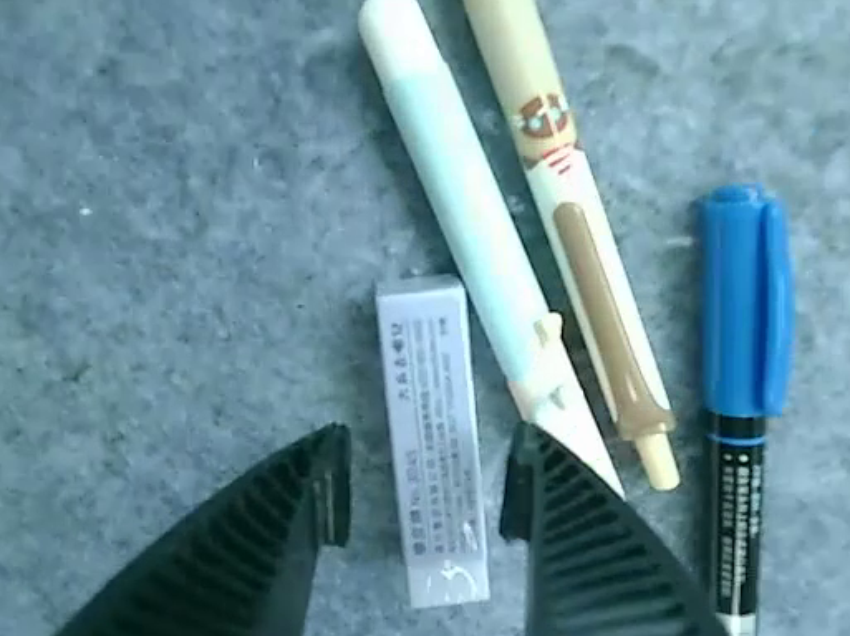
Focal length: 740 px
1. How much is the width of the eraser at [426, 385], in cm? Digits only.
1.5
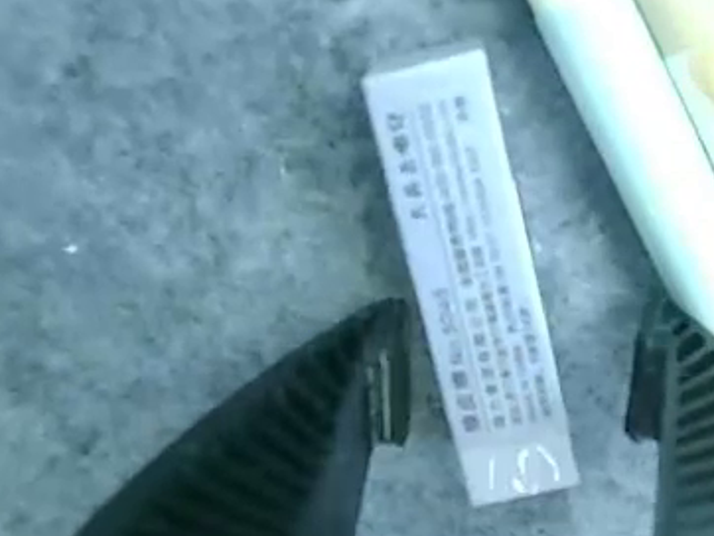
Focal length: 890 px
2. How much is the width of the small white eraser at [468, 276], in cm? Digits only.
1.7
